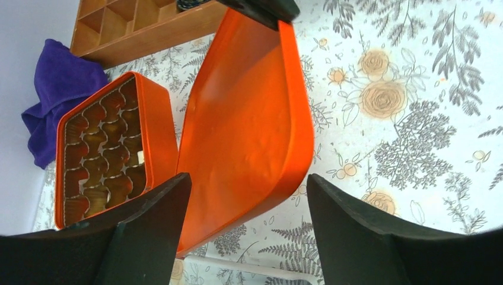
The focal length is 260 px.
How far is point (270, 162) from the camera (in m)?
0.108
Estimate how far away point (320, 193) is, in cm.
11.9
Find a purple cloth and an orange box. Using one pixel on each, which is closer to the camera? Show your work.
Purple cloth: at (70, 77), depth ≈ 44.8 cm
Orange box: at (117, 149), depth ≈ 35.4 cm
Comparison: 35.4 < 44.8
Closer: orange box
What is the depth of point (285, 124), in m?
0.106
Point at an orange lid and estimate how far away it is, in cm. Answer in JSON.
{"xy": [247, 145], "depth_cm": 13.2}
